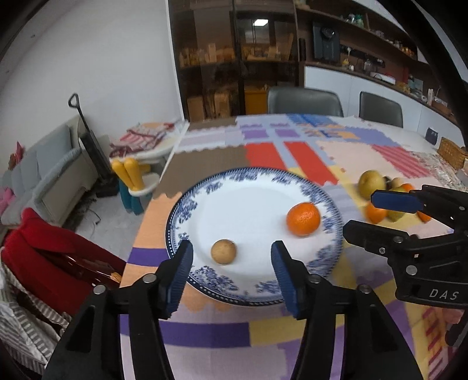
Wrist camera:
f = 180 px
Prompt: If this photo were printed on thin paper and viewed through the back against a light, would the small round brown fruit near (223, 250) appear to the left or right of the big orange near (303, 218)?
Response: Right

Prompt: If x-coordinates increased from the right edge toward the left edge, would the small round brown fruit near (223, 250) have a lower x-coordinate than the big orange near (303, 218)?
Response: No

